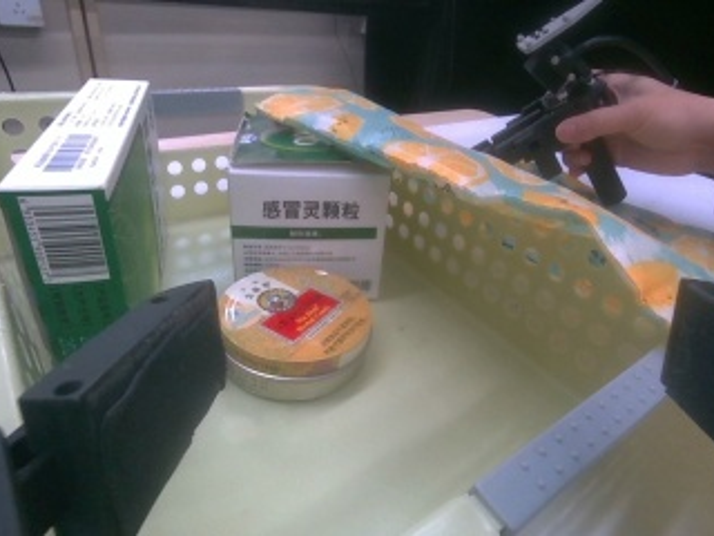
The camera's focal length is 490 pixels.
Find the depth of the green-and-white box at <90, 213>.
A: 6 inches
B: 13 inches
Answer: A
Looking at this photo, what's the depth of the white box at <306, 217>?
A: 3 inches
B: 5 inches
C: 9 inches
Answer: C
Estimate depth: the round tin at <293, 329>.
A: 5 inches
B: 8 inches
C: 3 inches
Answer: B
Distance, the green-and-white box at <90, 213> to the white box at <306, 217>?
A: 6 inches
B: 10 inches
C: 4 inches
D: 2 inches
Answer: C
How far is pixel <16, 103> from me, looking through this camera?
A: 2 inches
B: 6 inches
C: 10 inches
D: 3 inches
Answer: C
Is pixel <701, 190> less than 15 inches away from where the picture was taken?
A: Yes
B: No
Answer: B
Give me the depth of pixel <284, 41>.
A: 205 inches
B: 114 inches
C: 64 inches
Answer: C
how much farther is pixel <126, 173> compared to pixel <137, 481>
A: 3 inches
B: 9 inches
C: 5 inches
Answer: C
